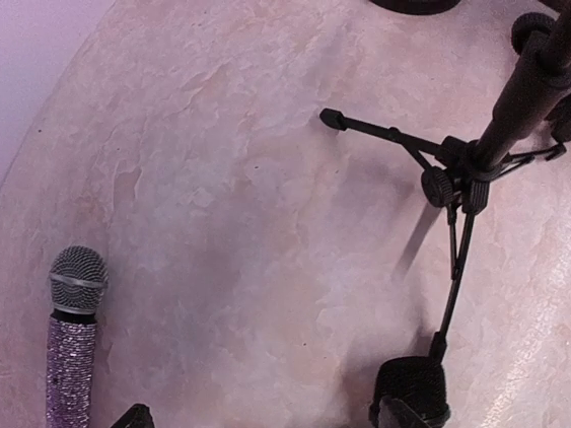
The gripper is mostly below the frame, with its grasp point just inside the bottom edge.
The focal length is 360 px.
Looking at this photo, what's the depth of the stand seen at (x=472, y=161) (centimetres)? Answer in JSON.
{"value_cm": 14.8}

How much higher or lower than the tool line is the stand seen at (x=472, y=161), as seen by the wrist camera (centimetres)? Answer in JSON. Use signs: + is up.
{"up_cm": 5.7}

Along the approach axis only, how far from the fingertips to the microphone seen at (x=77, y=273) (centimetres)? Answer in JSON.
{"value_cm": 14.4}

